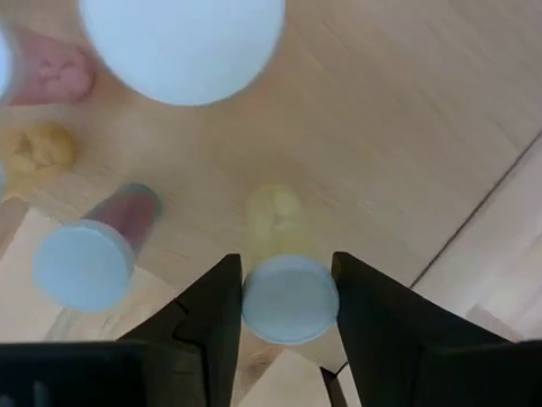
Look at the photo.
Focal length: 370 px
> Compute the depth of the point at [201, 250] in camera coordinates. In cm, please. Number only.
16.5
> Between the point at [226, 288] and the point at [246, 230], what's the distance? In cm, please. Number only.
8.4
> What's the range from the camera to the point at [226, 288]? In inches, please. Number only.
3.2
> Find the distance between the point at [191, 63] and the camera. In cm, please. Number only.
8.3
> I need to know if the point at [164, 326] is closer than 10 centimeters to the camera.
yes
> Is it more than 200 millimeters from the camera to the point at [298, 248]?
no
